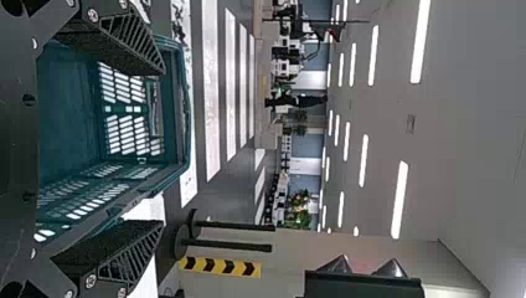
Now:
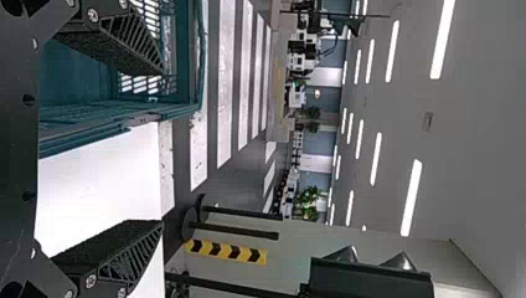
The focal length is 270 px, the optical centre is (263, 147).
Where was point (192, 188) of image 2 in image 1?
[183, 204]
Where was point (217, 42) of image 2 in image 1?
[201, 57]
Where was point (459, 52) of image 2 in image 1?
[436, 57]
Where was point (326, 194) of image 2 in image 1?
[317, 196]
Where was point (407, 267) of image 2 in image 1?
[398, 274]
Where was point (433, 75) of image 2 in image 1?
[413, 79]
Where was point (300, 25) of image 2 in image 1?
[283, 31]
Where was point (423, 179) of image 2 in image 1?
[410, 181]
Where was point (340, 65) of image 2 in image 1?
[324, 68]
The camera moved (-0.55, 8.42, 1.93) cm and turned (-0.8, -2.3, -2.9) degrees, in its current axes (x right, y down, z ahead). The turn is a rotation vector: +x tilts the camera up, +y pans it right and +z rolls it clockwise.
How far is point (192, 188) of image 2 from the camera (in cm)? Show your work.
Match in image 1: (183, 204)
Lens distortion: small
Corrected for the turn = (183, 204) rotated by (0.8, 2.3, 2.9) degrees = (192, 196)
Disparity in y = 196 - 188 = 8 px, too small to triangulate
Depth ≈ 263.4 cm
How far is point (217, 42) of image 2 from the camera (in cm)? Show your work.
Match in image 1: (201, 57)
Lens distortion: small
Corrected for the turn = (201, 57) rotated by (0.8, 2.3, 2.9) degrees = (217, 51)
Disparity in y = 51 - 42 = 9 px, too small to triangulate
Depth ≈ 289.5 cm
